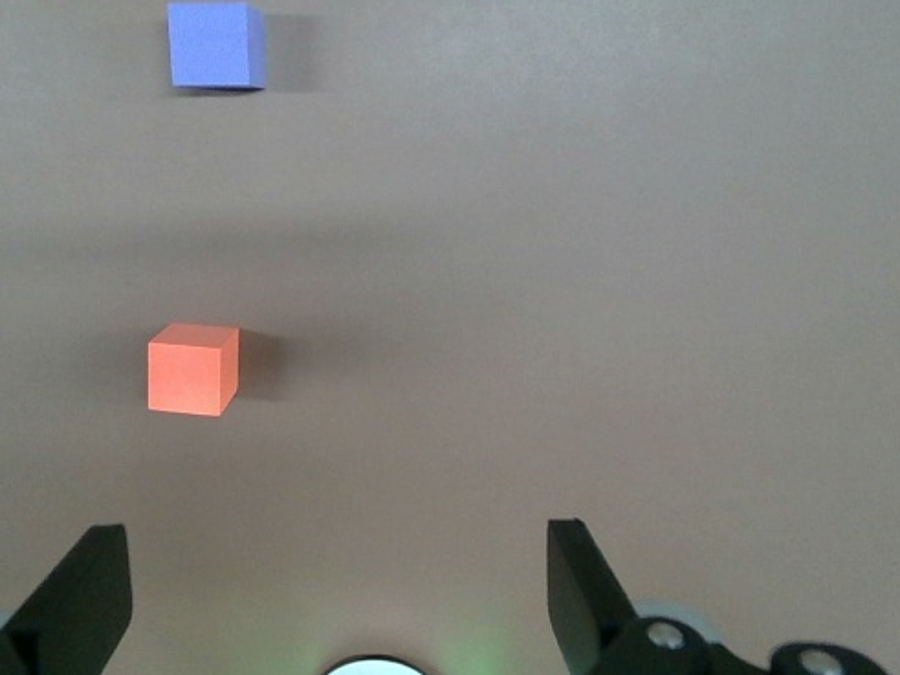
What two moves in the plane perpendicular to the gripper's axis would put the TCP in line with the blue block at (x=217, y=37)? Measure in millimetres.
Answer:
left 110 millimetres; up 191 millimetres
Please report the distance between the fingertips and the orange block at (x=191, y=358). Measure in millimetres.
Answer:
446 millimetres
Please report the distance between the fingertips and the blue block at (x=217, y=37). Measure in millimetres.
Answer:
443 millimetres
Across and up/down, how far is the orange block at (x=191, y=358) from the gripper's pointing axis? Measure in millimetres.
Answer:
left 145 millimetres; down 58 millimetres
